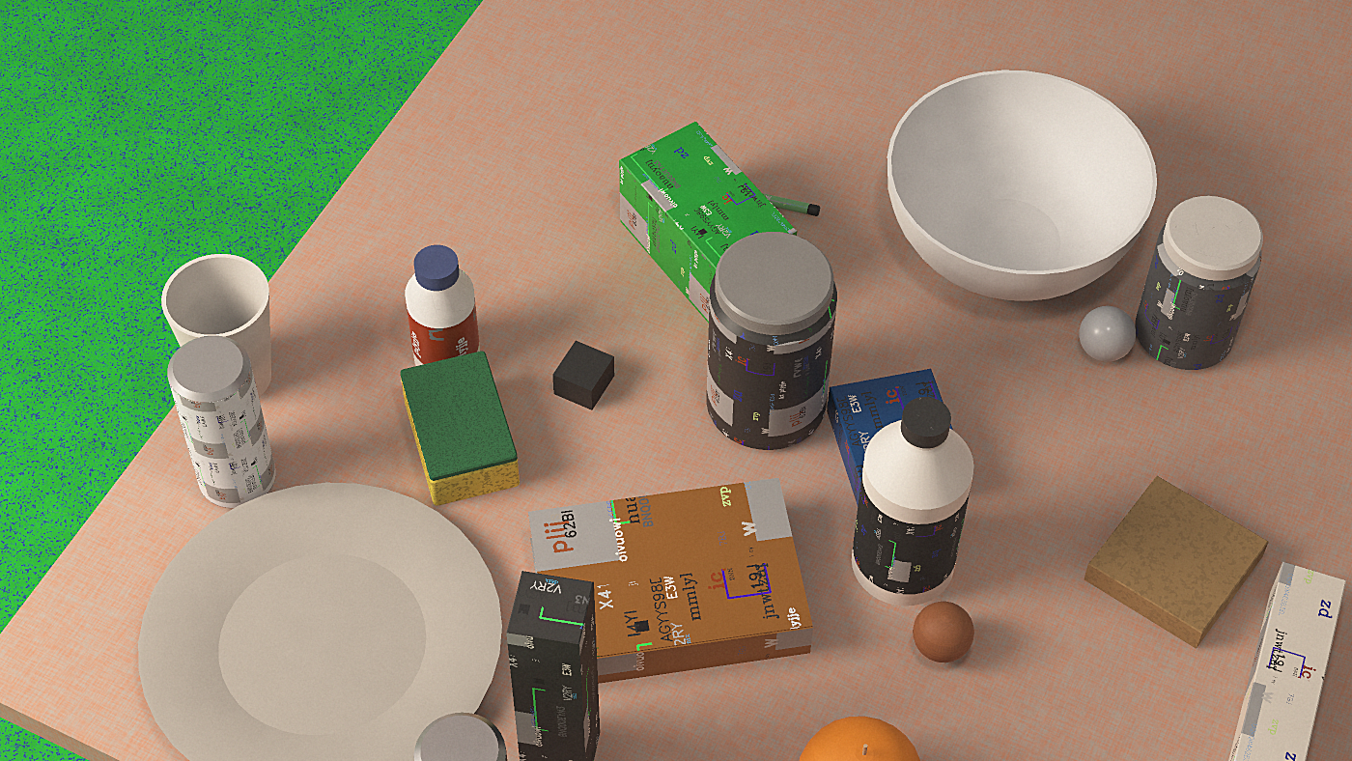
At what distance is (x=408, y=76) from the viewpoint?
2.826 meters

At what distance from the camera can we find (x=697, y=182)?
1679 mm

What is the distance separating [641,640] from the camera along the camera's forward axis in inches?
59.13

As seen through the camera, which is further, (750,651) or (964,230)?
(964,230)

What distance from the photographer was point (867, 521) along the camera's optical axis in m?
1.505

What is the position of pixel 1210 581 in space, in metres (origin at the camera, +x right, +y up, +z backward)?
(0.353, -0.133, -1.546)

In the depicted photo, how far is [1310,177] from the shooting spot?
1.780 meters

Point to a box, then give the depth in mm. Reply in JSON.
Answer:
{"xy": [1175, 561], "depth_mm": 1554}

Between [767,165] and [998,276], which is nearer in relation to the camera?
[998,276]

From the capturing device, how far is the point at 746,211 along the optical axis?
5.459 ft

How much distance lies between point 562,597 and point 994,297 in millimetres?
474

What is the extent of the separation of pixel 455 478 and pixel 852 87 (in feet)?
1.584

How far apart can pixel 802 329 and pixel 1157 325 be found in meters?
0.283

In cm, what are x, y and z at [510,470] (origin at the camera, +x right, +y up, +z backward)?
(-11.3, -6.1, -159.1)

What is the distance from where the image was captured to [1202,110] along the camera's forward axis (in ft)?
5.969

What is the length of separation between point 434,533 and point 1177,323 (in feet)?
1.753

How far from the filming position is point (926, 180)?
1.742 meters

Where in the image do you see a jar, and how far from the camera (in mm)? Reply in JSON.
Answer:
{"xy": [1199, 282], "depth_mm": 1591}

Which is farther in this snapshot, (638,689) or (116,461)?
(116,461)
